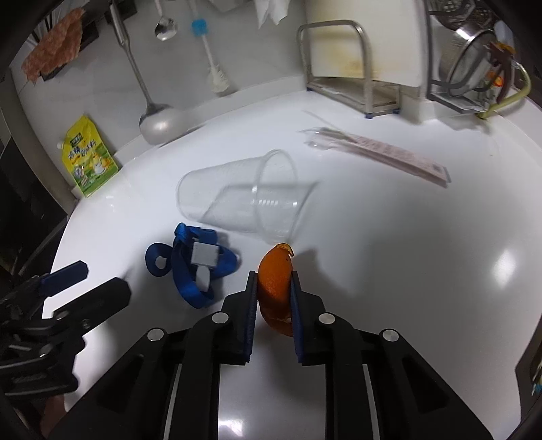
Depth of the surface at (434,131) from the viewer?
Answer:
The surface at (434,131) sits about 22.9 centimeters away.
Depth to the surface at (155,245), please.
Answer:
14.8 centimeters, roughly.
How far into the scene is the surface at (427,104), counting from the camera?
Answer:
Looks like 22.4 centimeters.
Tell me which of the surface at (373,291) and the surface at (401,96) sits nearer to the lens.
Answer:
It's the surface at (373,291).
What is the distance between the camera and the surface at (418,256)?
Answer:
13.1 centimeters.
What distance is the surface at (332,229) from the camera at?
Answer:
I'd estimate 16.4 centimeters.
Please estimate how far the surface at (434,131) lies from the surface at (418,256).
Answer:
Best guess: 25.1 centimeters.
